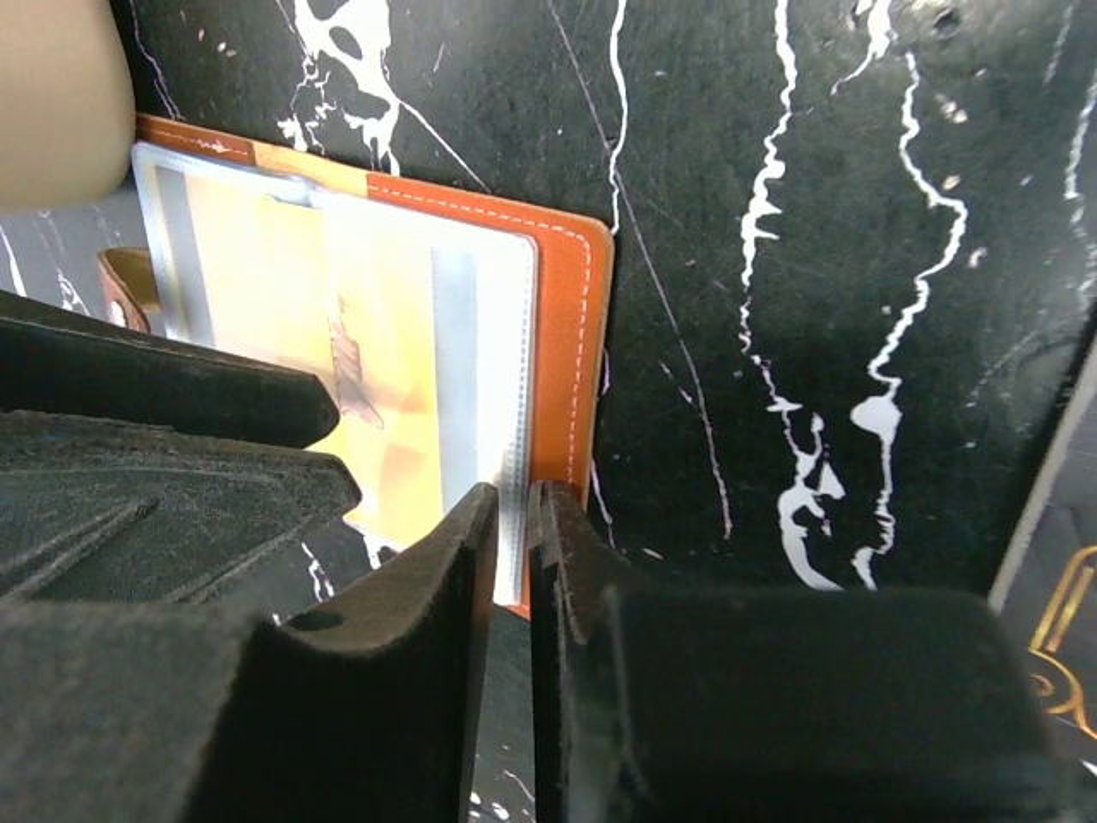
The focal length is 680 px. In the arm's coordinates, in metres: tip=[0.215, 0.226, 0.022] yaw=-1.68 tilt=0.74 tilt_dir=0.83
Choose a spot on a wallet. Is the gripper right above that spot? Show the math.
Wallet: pixel (551, 252)
Where the gripper would land: (521, 487)
Error right in the picture ~ 0.004 m
Error up in the picture ~ 0.053 m
Picture right, in the arm's axes = (cos(yaw), sin(yaw)) = (cos(-1.68), sin(-1.68)) = (-0.109, -0.994)
Picture up, in the arm's axes = (-sin(yaw), cos(yaw)) = (0.994, -0.109)
Move = error right * picture right + error up * picture up = 0.004 * (-0.109, -0.994) + 0.053 * (0.994, -0.109) = (0.052, -0.010) m
Target = tip + move = (0.215, 0.226) + (0.052, -0.010) = (0.267, 0.216) m
Distance to move = sqrt(0.052**2 + (-0.010)**2) = 0.053 m
Lined up (within 0.02 m)? 0.053 >= 0.02, so no
